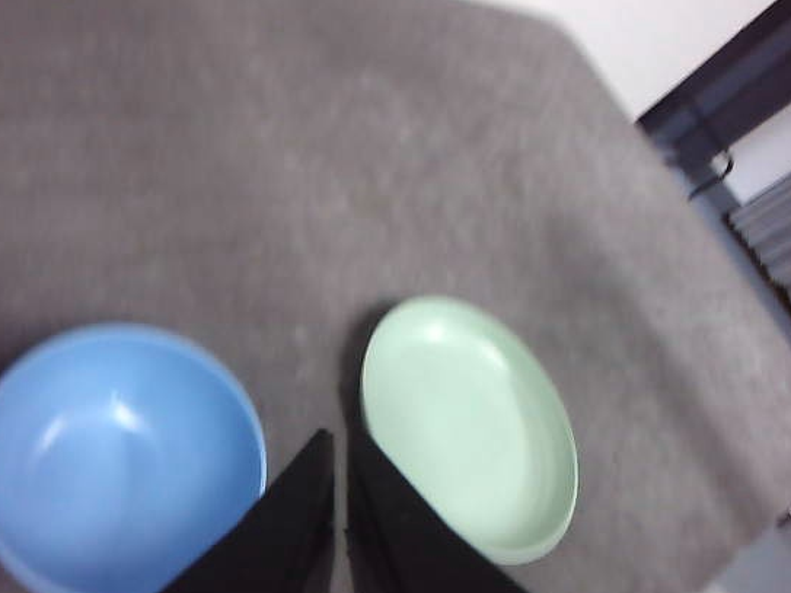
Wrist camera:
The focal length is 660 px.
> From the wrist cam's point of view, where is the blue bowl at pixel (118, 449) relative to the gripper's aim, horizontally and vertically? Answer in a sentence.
To face the blue bowl head-on, the hand should translate 12.3 cm left and 13.8 cm down.
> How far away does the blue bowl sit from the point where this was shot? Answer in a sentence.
The range from the camera to the blue bowl is 36.3 cm.
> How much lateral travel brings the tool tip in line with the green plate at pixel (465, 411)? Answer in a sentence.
The side offset from the fingertips to the green plate works out to 9.6 cm right.
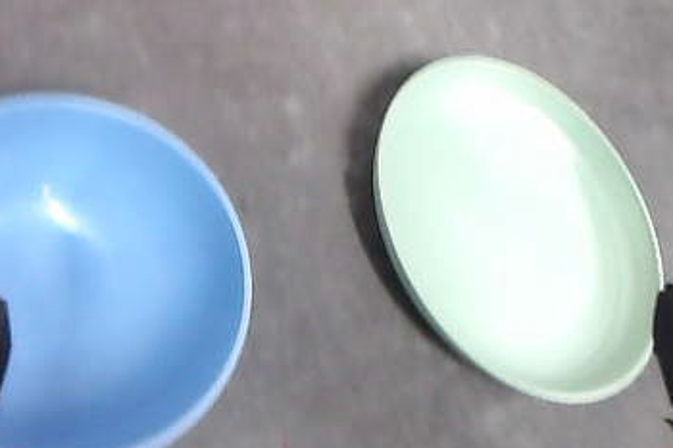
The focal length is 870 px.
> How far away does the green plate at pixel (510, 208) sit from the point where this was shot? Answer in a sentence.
The range from the camera to the green plate is 51.2 cm.
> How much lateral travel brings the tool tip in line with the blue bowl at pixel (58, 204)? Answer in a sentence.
The side offset from the fingertips to the blue bowl works out to 11.6 cm left.
